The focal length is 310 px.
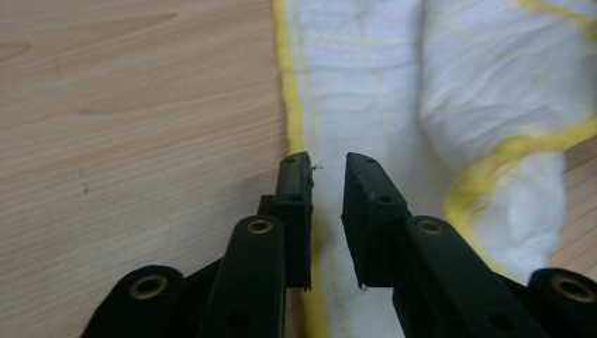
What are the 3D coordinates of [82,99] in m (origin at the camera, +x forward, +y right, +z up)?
(0.140, -0.100, 0.032)

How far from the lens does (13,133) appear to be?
0.130 metres

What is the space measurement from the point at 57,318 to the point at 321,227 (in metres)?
0.096

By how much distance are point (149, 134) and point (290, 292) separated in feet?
0.297

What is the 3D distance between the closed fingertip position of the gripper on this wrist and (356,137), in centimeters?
4.2

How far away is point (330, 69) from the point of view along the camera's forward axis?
163 mm

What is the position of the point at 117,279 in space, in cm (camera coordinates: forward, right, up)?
(10.7, -6.4, -3.9)

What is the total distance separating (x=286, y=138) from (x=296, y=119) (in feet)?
0.040

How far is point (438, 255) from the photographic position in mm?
60

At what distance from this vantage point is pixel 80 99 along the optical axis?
0.460 ft

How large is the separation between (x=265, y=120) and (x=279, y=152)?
0.019 metres

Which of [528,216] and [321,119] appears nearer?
[528,216]

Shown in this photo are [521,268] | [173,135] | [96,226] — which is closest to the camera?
[521,268]

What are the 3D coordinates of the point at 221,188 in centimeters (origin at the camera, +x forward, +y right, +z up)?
(12.7, -3.2, -0.8)

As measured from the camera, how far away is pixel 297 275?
0.079m

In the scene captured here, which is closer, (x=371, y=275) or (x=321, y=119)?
(x=371, y=275)

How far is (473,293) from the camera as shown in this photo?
0.051 m

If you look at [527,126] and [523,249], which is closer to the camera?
[523,249]

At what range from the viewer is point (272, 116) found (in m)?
0.145

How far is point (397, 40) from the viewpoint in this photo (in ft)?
0.587

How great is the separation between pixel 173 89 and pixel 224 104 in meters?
0.026

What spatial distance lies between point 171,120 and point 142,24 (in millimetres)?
68

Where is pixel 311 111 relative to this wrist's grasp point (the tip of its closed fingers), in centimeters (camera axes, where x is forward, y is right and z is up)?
(3.5, -0.3, 3.5)

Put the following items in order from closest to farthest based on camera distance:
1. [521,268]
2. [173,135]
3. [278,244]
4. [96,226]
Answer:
[278,244], [521,268], [96,226], [173,135]

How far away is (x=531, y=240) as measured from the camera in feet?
0.311

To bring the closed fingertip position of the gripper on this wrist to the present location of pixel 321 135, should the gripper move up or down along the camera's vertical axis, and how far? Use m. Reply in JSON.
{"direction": "up", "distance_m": 0.023}

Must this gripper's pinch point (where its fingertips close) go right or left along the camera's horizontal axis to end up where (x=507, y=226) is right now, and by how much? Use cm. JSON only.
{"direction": "right", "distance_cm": 5.6}
